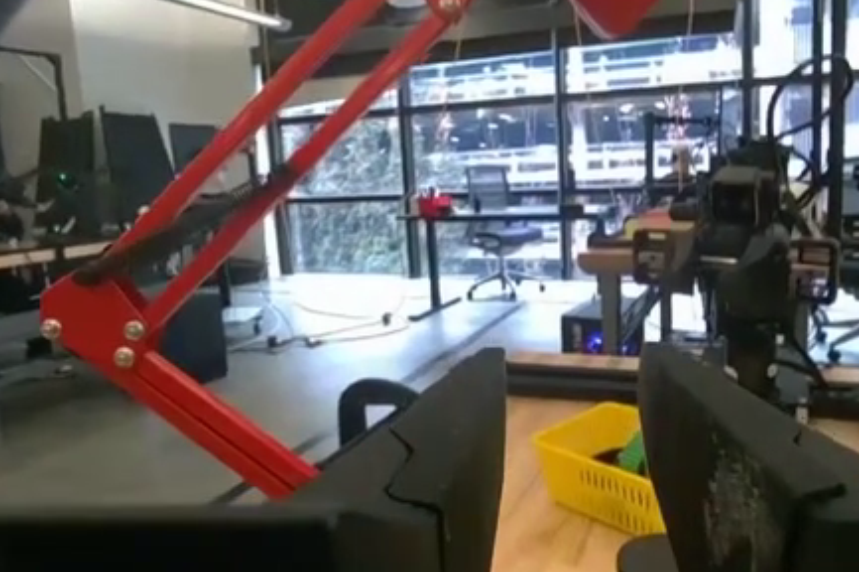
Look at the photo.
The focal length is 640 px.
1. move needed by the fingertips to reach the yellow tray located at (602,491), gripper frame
5.3 cm to the right, 28.9 cm down and 31.5 cm forward
